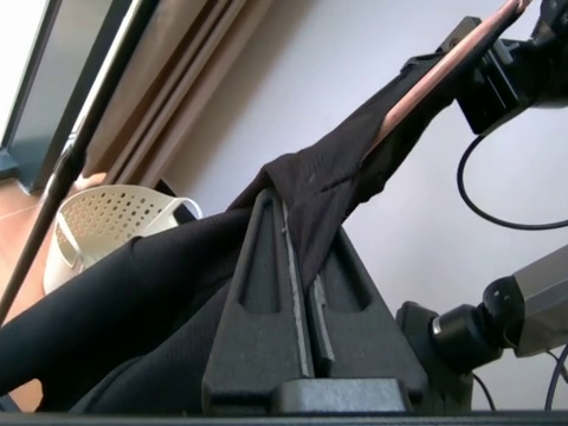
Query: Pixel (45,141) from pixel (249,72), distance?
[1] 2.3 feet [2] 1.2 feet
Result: [1] 2.3 feet
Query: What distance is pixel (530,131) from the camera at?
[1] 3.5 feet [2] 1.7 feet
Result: [1] 3.5 feet
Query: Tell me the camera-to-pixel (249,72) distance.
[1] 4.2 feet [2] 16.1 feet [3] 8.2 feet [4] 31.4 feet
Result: [1] 4.2 feet
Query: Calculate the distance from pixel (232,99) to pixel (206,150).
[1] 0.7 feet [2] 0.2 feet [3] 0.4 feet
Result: [1] 0.7 feet
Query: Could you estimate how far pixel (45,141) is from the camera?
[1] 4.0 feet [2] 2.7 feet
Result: [1] 4.0 feet
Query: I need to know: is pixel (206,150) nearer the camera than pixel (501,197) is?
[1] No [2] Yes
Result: [1] No
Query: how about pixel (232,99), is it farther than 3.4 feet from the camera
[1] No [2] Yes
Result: [2] Yes
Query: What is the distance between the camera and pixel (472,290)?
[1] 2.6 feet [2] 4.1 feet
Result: [2] 4.1 feet
